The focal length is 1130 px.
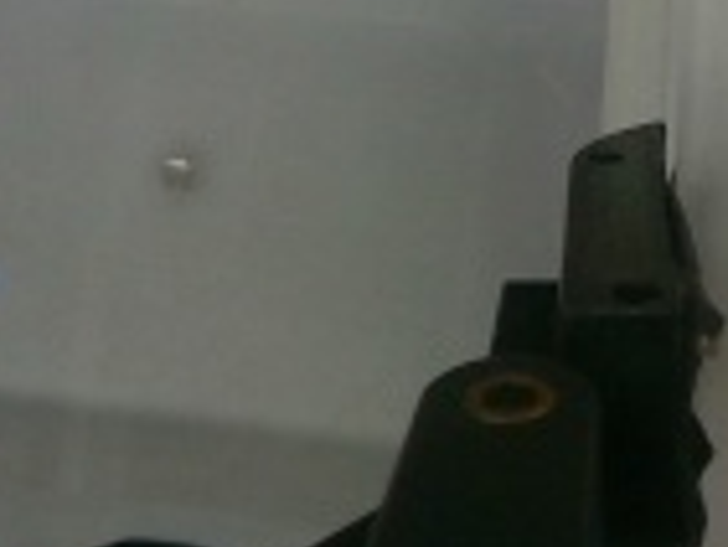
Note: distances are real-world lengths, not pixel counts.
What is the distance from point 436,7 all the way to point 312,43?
0.024 meters

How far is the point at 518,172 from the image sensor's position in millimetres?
200

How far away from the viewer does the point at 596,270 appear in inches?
3.18

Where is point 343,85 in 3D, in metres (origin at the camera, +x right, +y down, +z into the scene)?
(-0.003, -0.034, 0.208)

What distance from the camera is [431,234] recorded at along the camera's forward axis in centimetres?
20.4

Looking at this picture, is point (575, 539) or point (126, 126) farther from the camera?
point (126, 126)

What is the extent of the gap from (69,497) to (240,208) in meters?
0.060

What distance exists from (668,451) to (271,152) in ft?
0.471

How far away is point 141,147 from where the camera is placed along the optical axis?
21.8cm

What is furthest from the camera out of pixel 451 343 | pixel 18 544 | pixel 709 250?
pixel 18 544

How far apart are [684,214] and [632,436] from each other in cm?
2.0

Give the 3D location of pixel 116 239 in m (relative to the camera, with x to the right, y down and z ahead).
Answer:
(-0.044, -0.007, 0.219)

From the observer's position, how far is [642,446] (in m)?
0.078

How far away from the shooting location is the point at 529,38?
7.85 inches

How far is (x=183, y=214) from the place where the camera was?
216mm

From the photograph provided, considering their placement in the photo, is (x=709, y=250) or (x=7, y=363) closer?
(x=709, y=250)

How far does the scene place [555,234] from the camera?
7.80 inches

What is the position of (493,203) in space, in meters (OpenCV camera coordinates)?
(0.023, -0.012, 0.201)

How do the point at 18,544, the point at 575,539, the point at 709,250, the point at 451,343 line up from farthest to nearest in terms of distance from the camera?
the point at 18,544, the point at 451,343, the point at 709,250, the point at 575,539

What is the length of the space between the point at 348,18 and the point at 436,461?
0.497ft

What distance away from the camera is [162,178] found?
21.7cm

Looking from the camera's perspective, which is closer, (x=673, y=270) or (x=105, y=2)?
(x=673, y=270)
